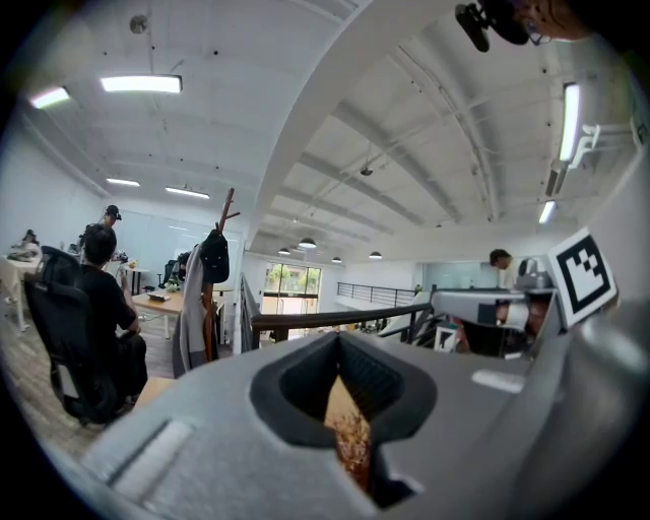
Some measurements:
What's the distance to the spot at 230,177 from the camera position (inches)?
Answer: The depth is 134.1 inches.
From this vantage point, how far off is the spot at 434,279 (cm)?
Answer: 553.2 centimeters or so.
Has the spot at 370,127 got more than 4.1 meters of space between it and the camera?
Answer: no
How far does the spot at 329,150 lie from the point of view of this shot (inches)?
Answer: 107.9 inches or so.
